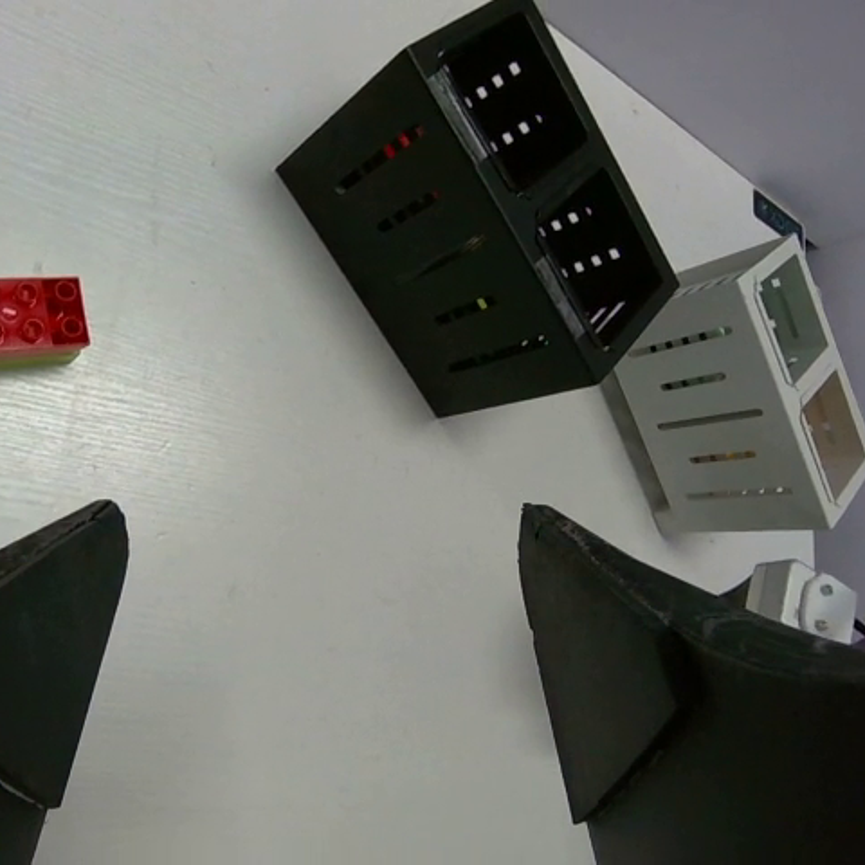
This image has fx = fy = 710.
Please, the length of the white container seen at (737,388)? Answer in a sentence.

Taking its longest dimension, the white container seen at (737,388) measures about 21.1 centimeters.

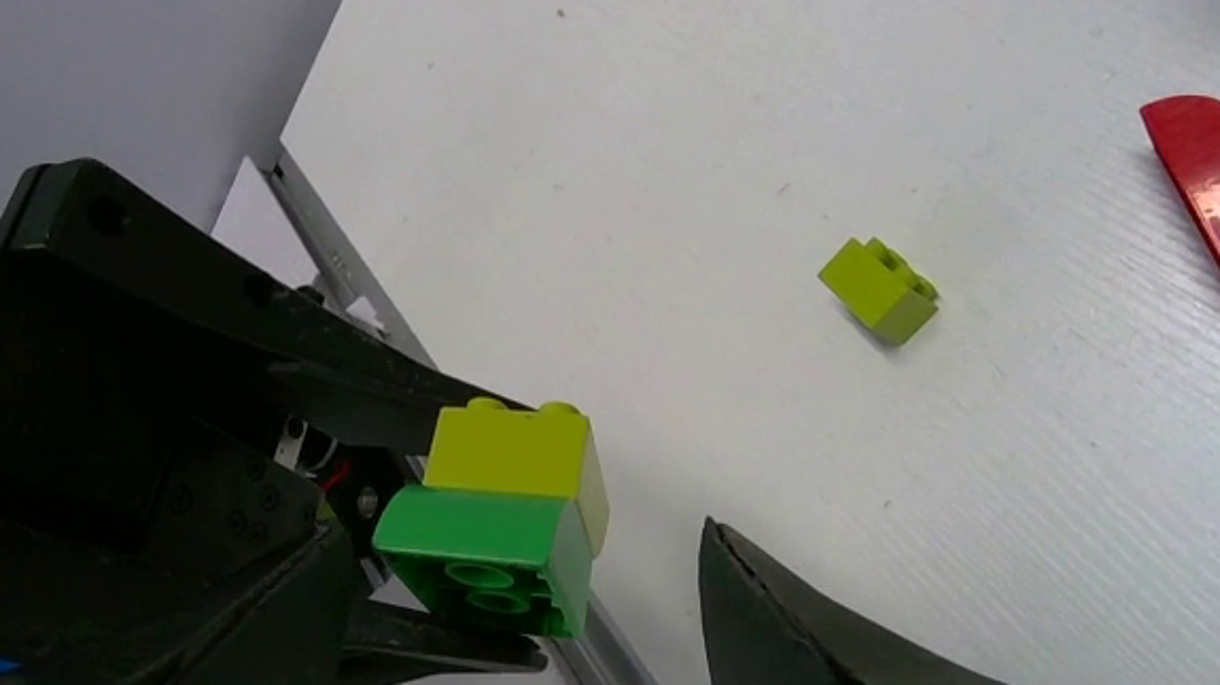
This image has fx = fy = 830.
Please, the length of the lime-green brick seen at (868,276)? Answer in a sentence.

Taking its longest dimension, the lime-green brick seen at (868,276) measures about 4.1 centimeters.

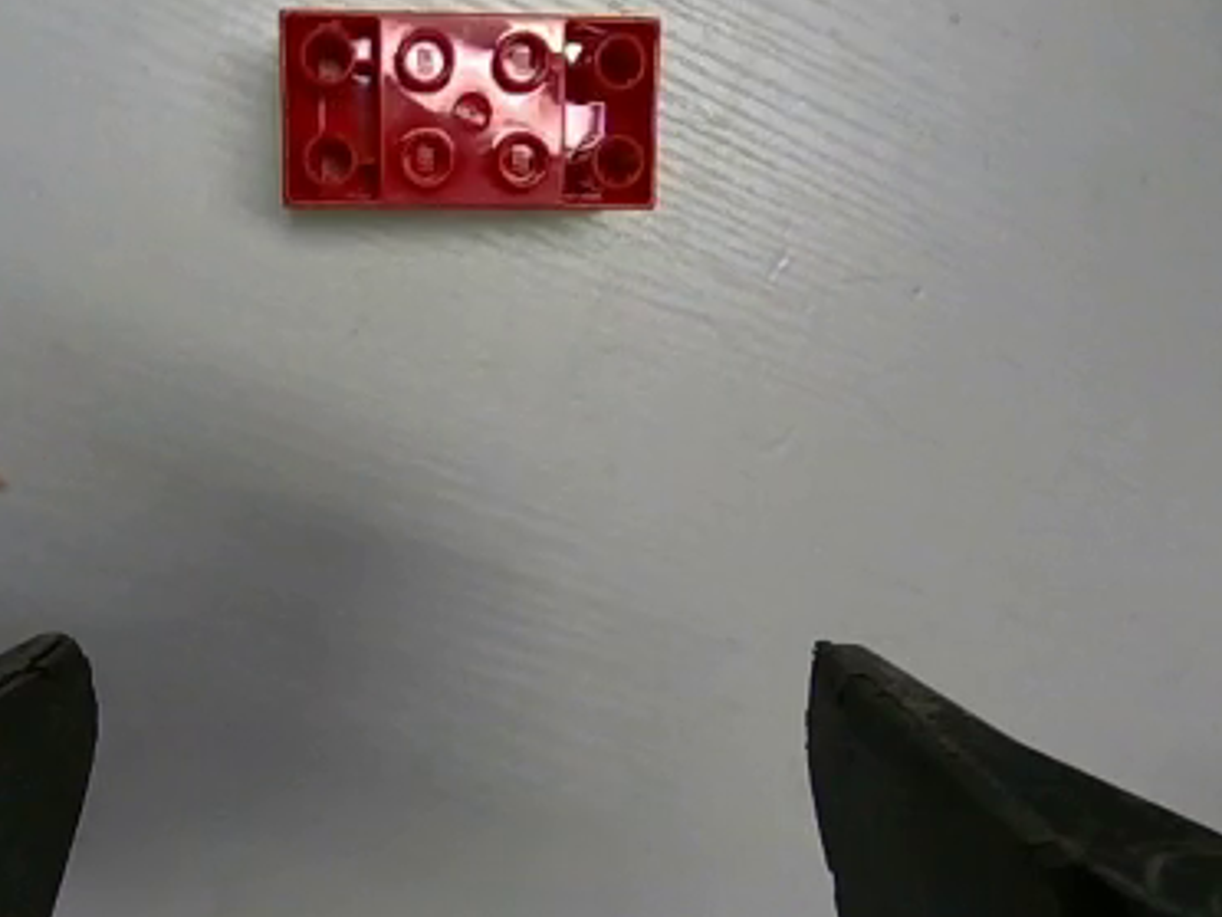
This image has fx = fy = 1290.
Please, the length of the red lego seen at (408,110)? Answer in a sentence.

Taking its longest dimension, the red lego seen at (408,110) measures about 6.3 centimeters.

